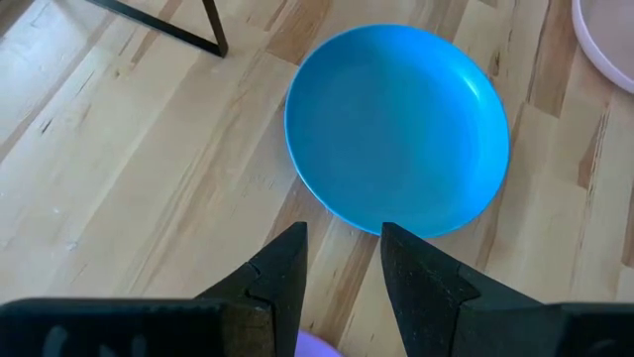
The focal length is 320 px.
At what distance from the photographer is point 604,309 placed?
36 mm

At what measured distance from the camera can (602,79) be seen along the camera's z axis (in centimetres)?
35.2

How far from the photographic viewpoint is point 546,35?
0.360 meters

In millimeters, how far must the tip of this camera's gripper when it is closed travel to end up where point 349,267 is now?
170

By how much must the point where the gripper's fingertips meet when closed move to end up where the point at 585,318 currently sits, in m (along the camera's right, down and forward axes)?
(0.020, -0.003, -0.074)

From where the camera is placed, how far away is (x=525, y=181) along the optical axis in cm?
30.9

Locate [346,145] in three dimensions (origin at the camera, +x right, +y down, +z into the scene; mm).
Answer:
(24, -33, 291)

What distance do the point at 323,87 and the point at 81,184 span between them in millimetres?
222

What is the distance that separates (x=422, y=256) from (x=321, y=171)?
0.659 feet

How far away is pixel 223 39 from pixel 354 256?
0.738 ft

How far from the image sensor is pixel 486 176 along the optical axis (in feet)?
0.921

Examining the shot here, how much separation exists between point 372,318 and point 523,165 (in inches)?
8.25

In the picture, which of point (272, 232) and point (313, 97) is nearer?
point (272, 232)

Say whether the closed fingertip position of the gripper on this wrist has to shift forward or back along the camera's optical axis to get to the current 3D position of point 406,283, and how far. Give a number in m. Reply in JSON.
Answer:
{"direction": "back", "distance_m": 0.027}

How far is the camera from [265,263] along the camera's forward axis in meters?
0.073

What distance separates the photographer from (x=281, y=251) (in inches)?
3.18

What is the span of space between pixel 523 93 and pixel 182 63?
1.137ft

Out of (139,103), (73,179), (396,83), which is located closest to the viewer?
(73,179)

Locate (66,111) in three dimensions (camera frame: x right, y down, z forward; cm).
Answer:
(-22.0, -6.1, 27.7)

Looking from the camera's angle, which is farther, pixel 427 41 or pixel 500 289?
pixel 427 41

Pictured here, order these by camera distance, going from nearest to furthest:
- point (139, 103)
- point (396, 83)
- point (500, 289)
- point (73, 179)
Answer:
point (500, 289)
point (73, 179)
point (139, 103)
point (396, 83)

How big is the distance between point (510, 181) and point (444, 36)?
0.168m

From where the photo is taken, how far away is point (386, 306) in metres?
0.265

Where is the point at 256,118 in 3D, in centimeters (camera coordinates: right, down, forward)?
(-5.8, -5.8, 29.5)

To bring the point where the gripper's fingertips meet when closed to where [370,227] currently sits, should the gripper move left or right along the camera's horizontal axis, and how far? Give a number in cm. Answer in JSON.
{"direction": "right", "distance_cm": 3.0}

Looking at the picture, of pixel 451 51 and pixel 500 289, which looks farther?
pixel 451 51

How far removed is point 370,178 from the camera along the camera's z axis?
0.937 feet
